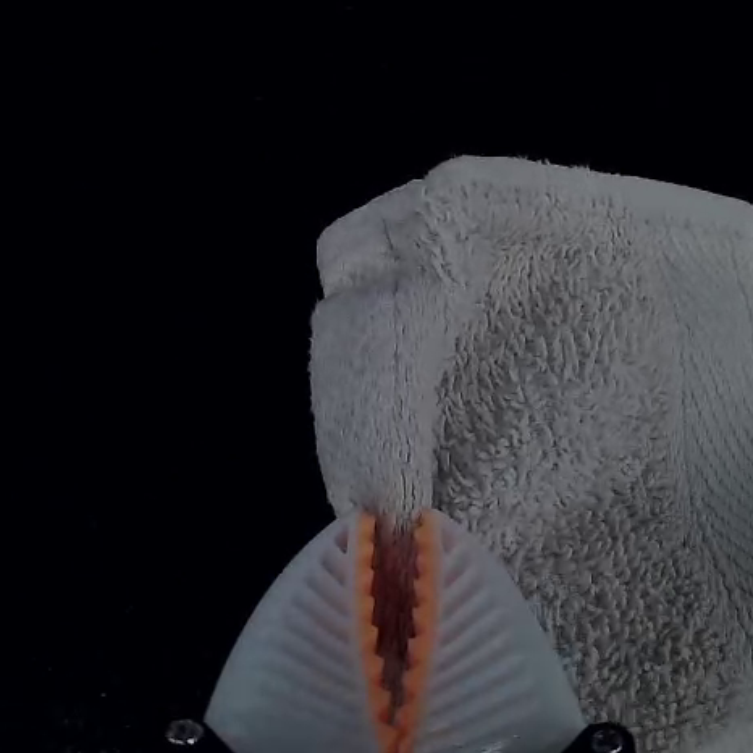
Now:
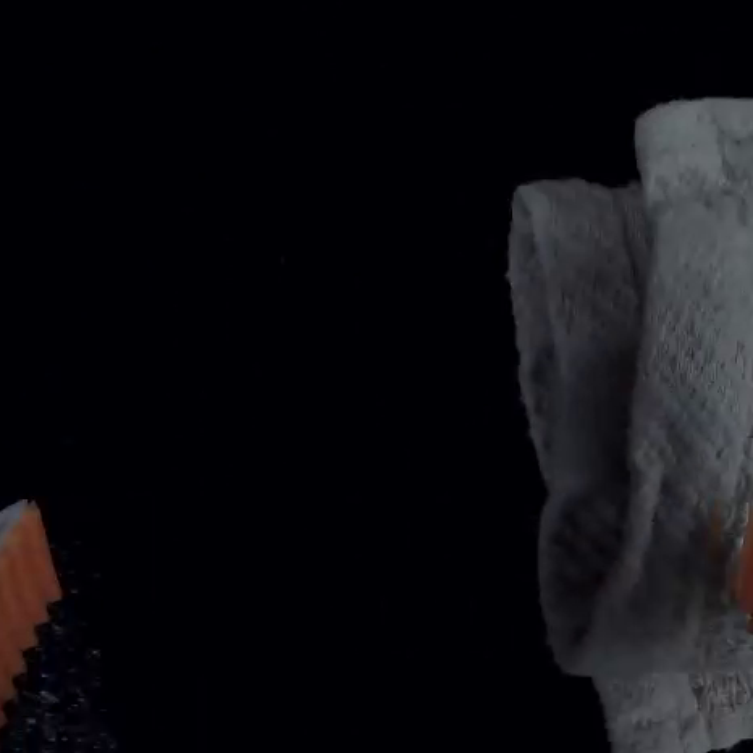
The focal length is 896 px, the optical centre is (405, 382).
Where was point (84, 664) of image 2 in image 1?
out of view
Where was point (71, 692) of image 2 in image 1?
out of view
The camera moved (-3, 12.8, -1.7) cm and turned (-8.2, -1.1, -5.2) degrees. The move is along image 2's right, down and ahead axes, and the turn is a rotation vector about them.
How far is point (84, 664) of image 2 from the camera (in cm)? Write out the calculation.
Same point in image 1: out of view, so can't triangulate
Estimated depth ≈ 13.3 cm
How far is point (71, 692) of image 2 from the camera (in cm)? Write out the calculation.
Same point in image 1: out of view, so can't triangulate
Estimated depth ≈ 13.2 cm
